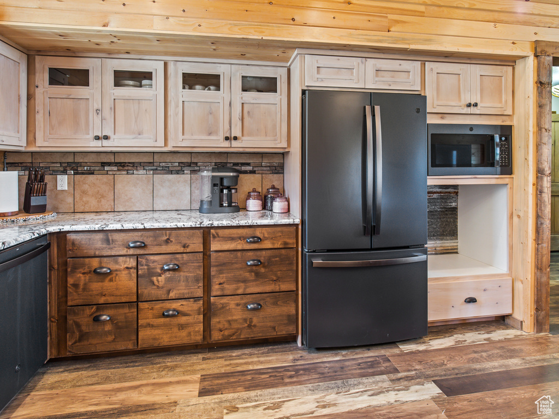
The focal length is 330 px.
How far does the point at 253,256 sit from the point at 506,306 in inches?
77.3

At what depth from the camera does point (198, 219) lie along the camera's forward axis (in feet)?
7.13

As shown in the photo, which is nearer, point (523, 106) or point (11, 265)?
point (11, 265)

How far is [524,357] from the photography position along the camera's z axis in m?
2.10

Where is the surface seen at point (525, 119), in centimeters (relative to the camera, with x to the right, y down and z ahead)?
(176, -64, 240)

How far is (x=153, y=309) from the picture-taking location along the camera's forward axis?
2076 millimetres

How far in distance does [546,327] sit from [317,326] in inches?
67.7

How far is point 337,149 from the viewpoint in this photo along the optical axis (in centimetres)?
212

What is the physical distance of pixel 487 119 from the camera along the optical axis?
2457mm

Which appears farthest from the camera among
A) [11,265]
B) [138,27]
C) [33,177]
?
[33,177]

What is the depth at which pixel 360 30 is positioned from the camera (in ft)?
6.96

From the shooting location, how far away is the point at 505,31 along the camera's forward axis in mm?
2307

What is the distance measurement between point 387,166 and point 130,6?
182 cm

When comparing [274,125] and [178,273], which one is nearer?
[178,273]

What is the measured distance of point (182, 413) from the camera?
5.28ft

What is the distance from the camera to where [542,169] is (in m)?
2.38

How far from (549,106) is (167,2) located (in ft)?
8.70

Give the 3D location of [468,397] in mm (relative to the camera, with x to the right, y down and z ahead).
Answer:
(965, 965, 1714)

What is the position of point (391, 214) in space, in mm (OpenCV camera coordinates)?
(730, 30, 2180)

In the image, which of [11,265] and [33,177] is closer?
[11,265]

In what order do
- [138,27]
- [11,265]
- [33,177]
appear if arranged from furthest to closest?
[33,177]
[138,27]
[11,265]

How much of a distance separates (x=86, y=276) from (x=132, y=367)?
611 mm

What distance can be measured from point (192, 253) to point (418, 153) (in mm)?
1601
